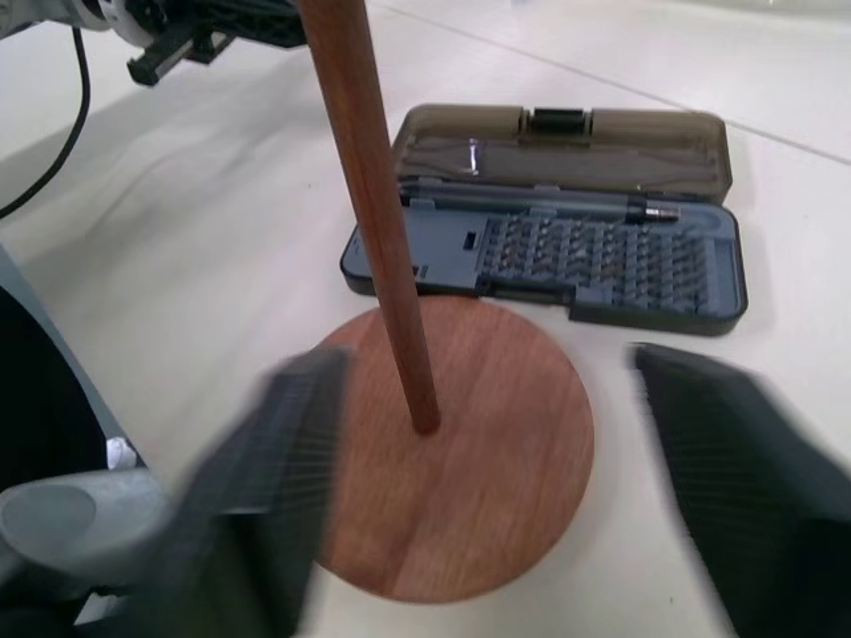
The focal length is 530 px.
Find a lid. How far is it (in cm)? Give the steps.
Position in the image: (662, 153)
Edges: (398, 134), (727, 159)
Size in pixels = sqrt((727 - 398)^2 + (159 - 134)^2) = 330 px
True size ≈ 20.9 cm
Distance from the camera = focal length * true size / size in pixels = 530 * 20.9 / 330 = 33.6 cm
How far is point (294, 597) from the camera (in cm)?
6.7
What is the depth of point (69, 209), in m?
0.370
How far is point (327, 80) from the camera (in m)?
0.100
